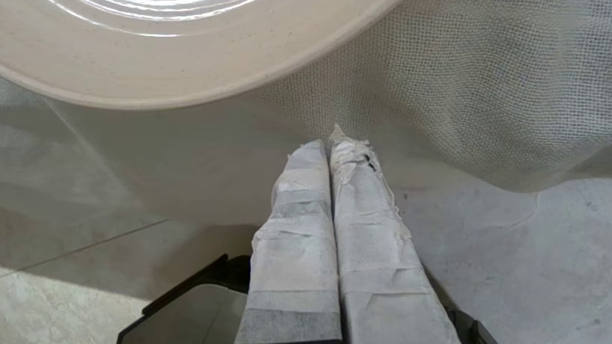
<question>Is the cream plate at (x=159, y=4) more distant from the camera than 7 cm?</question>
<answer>yes</answer>
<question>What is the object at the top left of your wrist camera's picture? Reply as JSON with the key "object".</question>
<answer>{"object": "cream plate or shallow dish"}</answer>
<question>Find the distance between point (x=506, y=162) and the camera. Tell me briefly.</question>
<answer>14.3 cm or so.</answer>
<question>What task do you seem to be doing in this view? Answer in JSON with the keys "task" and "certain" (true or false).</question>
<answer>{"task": "moving the gripper near a dish on a cloth, perhaps to pick something up or put it down", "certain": false}</answer>
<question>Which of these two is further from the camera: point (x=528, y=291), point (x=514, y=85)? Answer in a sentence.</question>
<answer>Point (x=528, y=291) is the farther one.</answer>
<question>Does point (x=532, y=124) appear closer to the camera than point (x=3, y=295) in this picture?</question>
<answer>yes</answer>
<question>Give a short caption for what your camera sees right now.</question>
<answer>Taped gripper near a cream dish</answer>
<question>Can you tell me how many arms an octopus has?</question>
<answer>Eight</answer>
